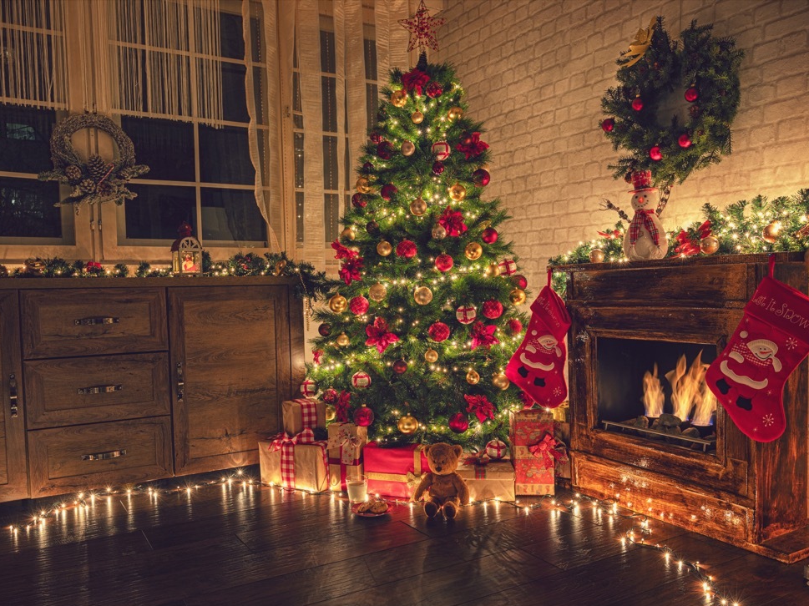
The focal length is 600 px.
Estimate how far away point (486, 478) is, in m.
2.664
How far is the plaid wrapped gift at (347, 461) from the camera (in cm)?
285.0
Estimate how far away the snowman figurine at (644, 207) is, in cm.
249.6
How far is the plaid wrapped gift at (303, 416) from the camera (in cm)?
306.6
